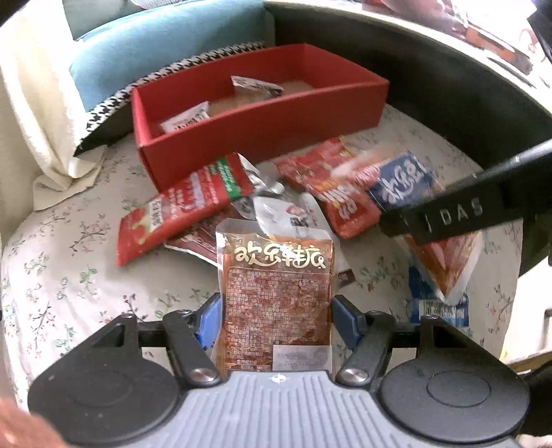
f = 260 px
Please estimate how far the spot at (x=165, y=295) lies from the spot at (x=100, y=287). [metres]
About 0.068 metres.

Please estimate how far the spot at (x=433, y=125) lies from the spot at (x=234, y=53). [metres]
About 0.338 metres.

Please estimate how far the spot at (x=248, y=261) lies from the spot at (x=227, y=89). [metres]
About 0.310 metres.

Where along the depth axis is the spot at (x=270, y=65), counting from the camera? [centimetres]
About 33.5 centimetres.

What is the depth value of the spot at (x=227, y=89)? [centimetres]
About 33.3 centimetres.

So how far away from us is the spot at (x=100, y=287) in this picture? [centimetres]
About 18.4 centimetres.

